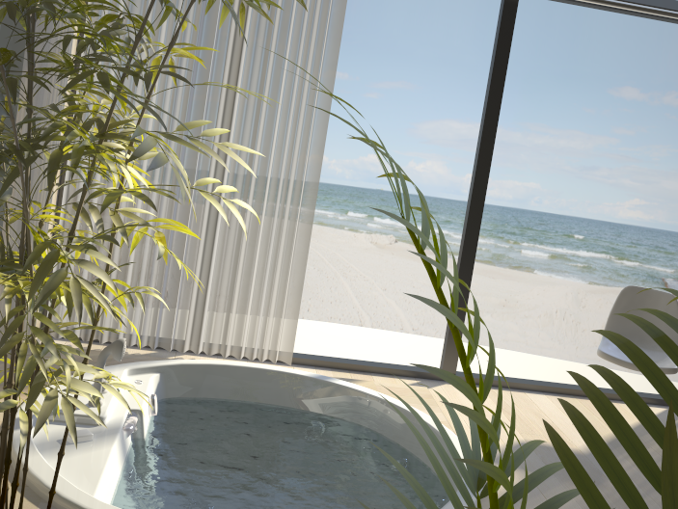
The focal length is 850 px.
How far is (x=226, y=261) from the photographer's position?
4.19 m

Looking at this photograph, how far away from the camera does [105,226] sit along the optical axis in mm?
4108

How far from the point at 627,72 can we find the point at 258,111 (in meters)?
11.6

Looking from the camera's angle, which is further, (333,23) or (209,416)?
(333,23)

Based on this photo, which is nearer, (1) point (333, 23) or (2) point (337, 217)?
(1) point (333, 23)

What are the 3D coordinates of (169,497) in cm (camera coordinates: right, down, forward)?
(-53, 76, 278)

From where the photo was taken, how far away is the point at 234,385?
3.74 metres

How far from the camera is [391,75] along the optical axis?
14.4 meters

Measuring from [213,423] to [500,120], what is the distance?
11.9 m

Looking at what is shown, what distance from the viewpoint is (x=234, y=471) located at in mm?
3039

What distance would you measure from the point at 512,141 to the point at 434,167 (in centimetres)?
142

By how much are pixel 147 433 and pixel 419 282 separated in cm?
1194

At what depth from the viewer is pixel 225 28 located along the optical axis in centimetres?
399

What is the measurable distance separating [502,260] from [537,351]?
170 centimetres

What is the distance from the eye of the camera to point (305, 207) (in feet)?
13.8

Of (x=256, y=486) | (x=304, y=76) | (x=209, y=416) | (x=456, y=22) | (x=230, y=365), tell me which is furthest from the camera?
(x=456, y=22)

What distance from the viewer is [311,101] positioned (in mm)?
4096

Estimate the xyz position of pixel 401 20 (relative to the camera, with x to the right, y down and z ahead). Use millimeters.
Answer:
(1066, -3977, 14245)

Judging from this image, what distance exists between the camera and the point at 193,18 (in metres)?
4.00

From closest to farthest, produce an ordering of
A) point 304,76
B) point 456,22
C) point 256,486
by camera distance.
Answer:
1. point 256,486
2. point 304,76
3. point 456,22

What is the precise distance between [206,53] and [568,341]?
12.1 m

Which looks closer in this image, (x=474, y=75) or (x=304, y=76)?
(x=304, y=76)

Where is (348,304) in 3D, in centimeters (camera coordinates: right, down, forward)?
(17, 86, 1504)
